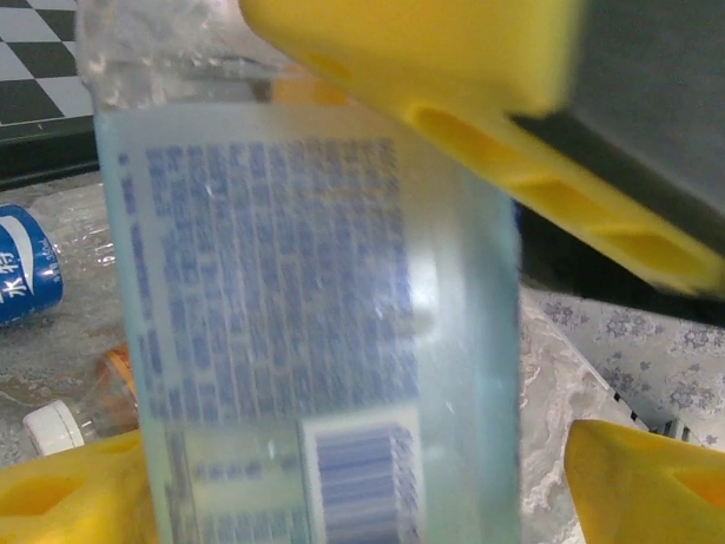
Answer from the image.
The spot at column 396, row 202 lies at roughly 2.5 in from the camera.
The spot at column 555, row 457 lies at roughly 17.1 in from the camera.
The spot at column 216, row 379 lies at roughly 2.5 in from the camera.
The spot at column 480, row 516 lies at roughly 2.7 in from the camera.
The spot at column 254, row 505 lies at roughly 2.5 in from the camera.
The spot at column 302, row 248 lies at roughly 2.5 in from the camera.
